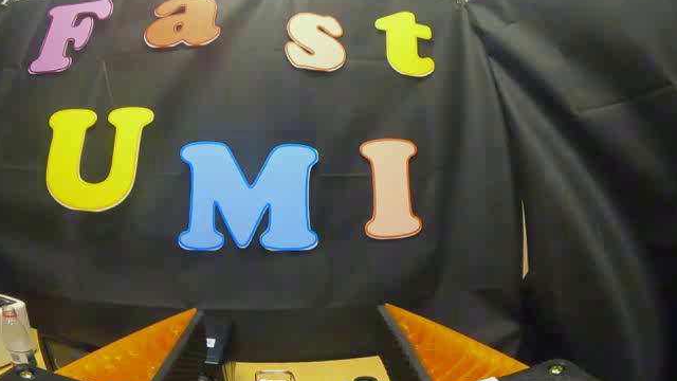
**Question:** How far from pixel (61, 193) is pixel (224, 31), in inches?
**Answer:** About 27.5 in.

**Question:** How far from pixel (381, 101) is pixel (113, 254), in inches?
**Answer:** About 32.8 in.

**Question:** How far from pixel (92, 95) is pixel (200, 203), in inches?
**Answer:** About 19.4 in.

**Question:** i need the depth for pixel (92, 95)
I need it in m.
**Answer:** About 0.731 m.

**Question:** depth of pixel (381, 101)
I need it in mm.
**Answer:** About 863 mm.

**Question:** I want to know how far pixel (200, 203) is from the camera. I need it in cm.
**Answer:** About 75.3 cm.

